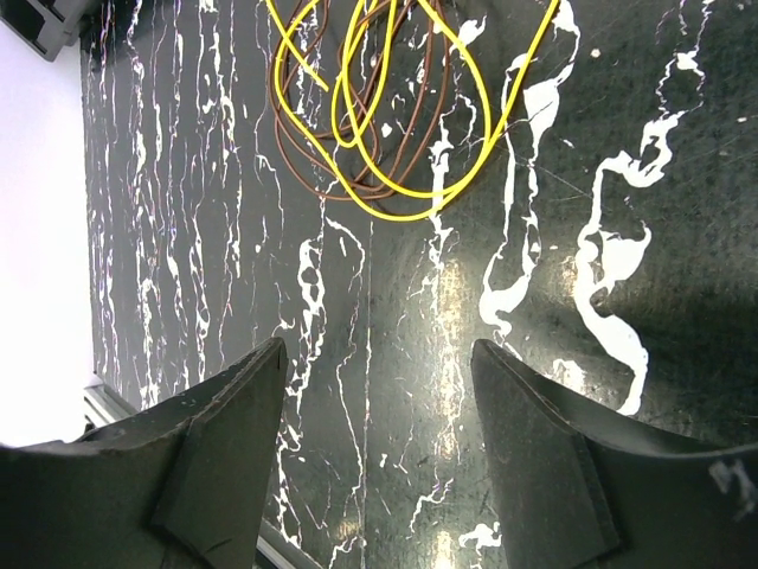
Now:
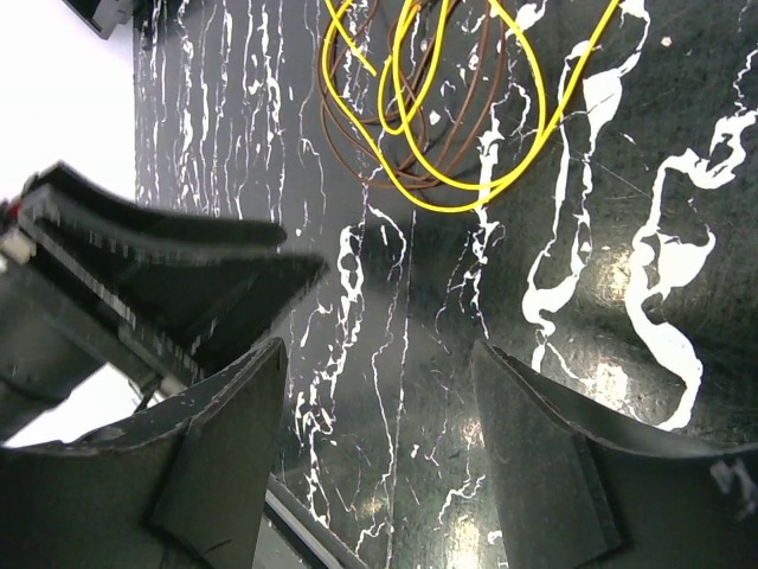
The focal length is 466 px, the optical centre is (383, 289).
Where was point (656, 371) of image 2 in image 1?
[607, 362]
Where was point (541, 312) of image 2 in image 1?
[498, 313]
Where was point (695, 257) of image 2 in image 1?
[635, 251]
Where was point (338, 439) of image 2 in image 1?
[306, 455]
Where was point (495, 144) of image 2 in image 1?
[446, 153]
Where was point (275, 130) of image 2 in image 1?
[230, 148]
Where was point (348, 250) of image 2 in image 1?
[308, 264]
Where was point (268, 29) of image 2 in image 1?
[220, 48]
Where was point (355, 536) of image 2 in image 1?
[328, 553]
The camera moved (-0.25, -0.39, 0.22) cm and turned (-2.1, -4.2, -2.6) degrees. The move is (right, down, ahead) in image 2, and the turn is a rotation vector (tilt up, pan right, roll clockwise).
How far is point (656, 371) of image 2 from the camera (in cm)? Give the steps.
Same point in image 1: (607, 362)
Lens distortion: small
Corrected for the turn = (607, 362) rotated by (2.1, 4.2, 2.6) degrees = (646, 358)
Shift in y = 358 - 371 = -13 px
Pixels from centre = 358 - 289 = 69 px
Depth = (focal length · move down - pixels from centre · move ahead) / shift = (466 · (-0.39) - 69 · 0.22) / (-13) = (-181.74 - 15.18) / (-13) = -196.92 / (-13) = 15.1 cm
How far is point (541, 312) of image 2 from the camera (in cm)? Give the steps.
Same point in image 1: (498, 313)
Lens distortion: small
Corrected for the turn = (498, 313) rotated by (2.1, 4.2, 2.6) degrees = (534, 302)
Shift in y = 302 - 312 = -10 px
Pixels from centre = 302 - 289 = 13 px
Depth = (focal length · move down - pixels from centre · move ahead) / shift = (466 · (-0.39) - 13 · 0.22) / (-10) = (-181.74 - 2.86) / (-10) = -184.6 / (-10) = 18.5 cm
